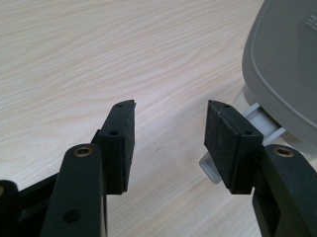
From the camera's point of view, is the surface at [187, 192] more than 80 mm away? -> Yes.
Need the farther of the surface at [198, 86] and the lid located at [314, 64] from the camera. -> The surface at [198, 86].
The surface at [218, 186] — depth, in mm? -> 192 mm.
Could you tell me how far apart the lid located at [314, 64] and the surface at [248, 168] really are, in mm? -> 54 mm.
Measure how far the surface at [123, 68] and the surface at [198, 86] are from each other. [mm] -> 91 mm.
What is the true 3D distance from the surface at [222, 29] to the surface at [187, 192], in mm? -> 255 mm.
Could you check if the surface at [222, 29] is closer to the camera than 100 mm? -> No.
